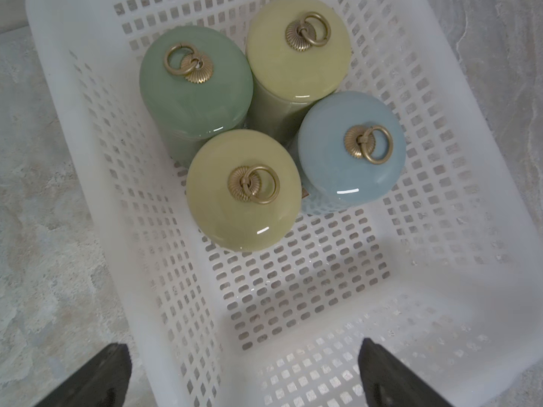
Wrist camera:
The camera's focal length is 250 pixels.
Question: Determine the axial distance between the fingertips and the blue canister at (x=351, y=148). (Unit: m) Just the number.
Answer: 0.108

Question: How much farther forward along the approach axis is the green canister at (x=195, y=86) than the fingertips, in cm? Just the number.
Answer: 12.3

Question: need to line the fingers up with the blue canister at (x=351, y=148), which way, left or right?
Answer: right

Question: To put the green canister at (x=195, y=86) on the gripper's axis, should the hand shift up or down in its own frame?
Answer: up

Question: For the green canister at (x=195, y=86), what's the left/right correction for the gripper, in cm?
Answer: left by 3.4

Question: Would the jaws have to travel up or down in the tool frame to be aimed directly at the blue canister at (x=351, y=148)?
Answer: up

